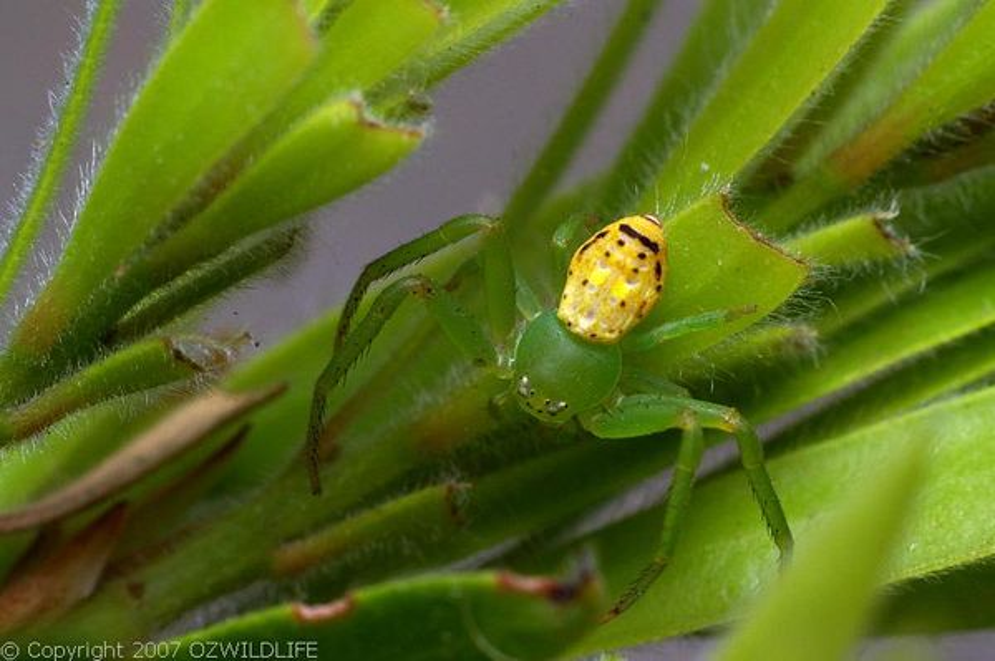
(1) I need the depth offset of the flower spider at [569, 355] relative to the pointed green leaf at [289, 183], please.
Solution: 0.022 meters
(2) Where along the depth axis is point [710, 176], counting from the camera?
Solution: 0.071 meters
(3) What distance separates point [757, 70] from the camera?
Solution: 0.072 meters
(4) Please determine how far apart point [276, 560] and the pointed green leaf at [289, 183] are.
Solution: 0.016 meters
(5) In the actual world, point [757, 70] is how far from the flower spider at [569, 355]?
Solution: 0.019 meters
(6) What's the camera's distance to point [548, 474]?
Solution: 0.076 meters
